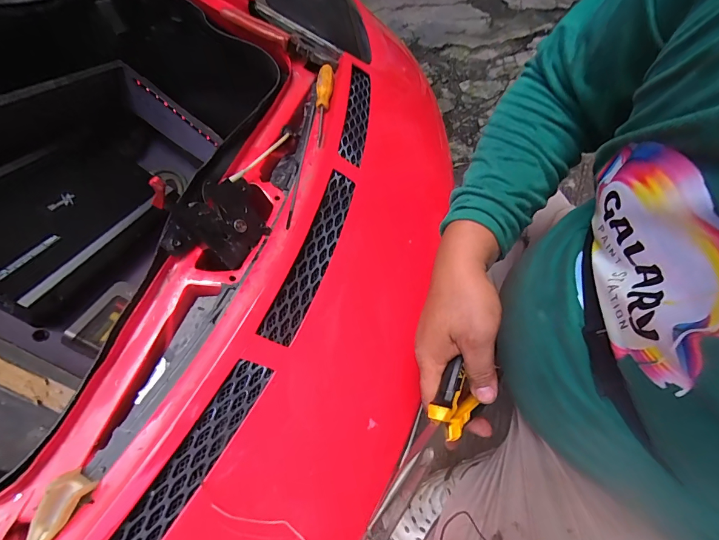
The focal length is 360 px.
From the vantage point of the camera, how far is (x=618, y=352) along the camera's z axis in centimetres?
27.3

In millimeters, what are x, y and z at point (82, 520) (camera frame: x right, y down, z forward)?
(-247, 223, 323)

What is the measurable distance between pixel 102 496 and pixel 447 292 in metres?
0.365

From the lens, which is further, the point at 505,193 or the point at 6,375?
the point at 6,375

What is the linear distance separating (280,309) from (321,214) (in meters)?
0.135

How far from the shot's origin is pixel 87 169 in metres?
0.636

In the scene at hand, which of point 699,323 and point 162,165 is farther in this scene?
point 162,165

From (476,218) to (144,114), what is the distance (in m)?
0.738

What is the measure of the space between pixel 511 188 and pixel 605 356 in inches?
6.68

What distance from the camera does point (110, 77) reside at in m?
0.677

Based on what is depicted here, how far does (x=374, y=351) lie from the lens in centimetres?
151.9

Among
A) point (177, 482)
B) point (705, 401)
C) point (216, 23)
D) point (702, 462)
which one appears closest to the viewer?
point (705, 401)

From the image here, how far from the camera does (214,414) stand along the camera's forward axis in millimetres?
352

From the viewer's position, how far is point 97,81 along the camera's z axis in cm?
64.9

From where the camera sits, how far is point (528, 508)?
0.352m

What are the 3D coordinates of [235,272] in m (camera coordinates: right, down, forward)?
(-0.150, 0.003, 0.438)

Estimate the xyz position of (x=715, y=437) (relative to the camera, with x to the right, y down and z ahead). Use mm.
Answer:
(199, 93, 202)

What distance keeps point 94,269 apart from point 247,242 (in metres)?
0.332

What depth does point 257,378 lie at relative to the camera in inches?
14.70

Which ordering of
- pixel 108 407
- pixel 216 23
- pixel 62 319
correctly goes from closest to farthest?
1. pixel 108 407
2. pixel 62 319
3. pixel 216 23

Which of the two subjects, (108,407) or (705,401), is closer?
(705,401)

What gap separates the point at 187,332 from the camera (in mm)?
410

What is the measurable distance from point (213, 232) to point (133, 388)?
186mm
